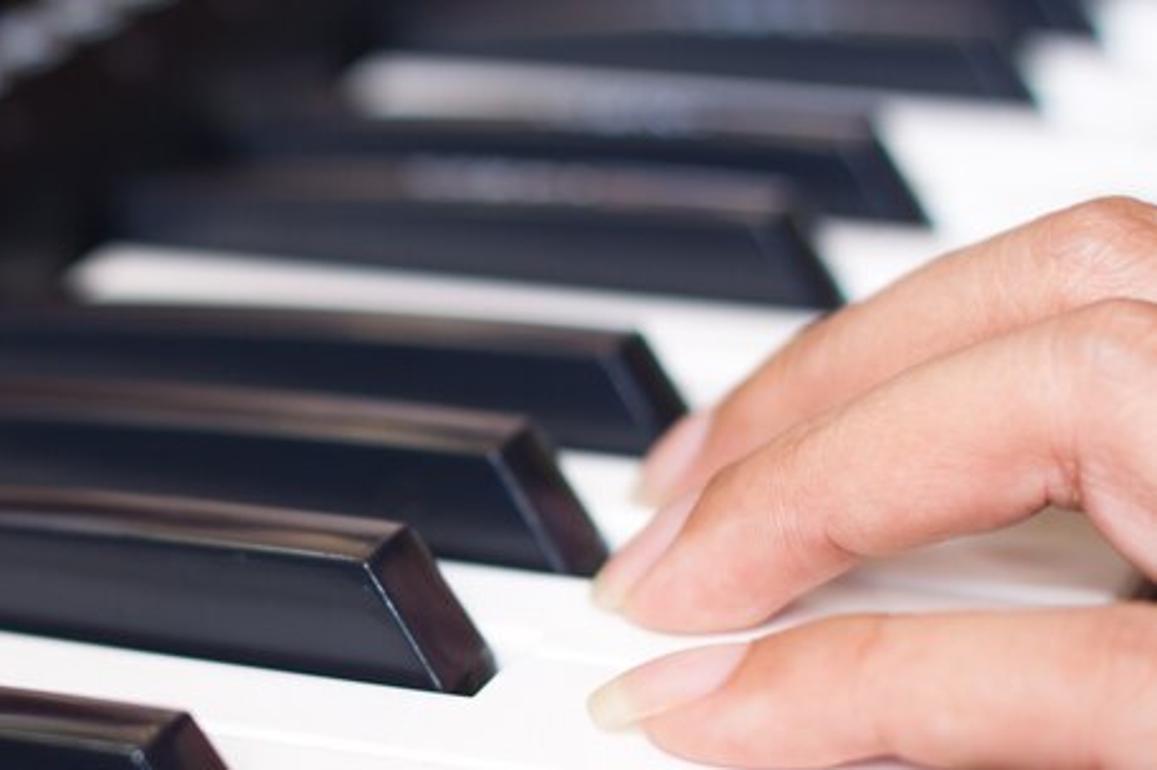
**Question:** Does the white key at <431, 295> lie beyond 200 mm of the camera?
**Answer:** Yes.

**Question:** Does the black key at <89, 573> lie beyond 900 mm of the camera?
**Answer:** No.

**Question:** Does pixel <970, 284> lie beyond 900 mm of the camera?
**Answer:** No.

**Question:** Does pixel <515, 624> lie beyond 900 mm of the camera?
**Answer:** No.

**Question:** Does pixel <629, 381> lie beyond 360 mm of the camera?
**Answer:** Yes.

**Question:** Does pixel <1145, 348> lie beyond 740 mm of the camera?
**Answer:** No.

